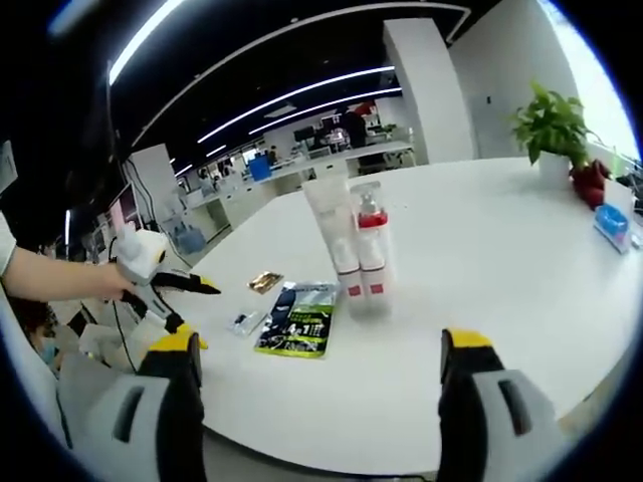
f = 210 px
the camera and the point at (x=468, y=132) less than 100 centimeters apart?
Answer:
no
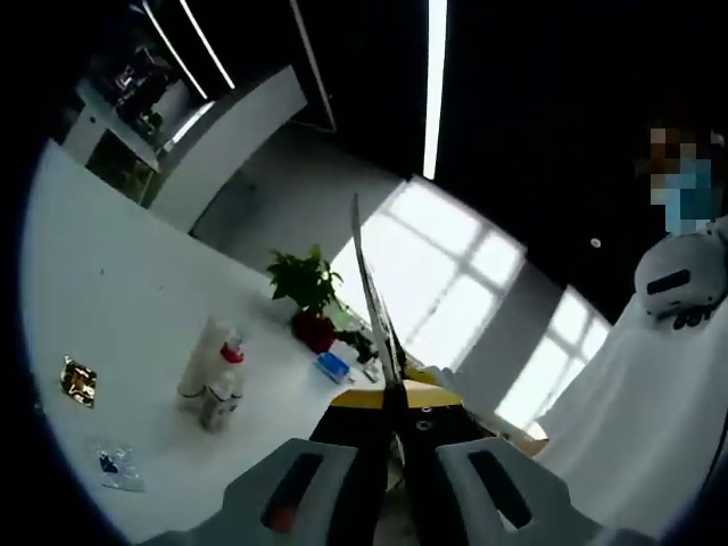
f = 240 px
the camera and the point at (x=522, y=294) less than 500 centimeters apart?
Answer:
yes
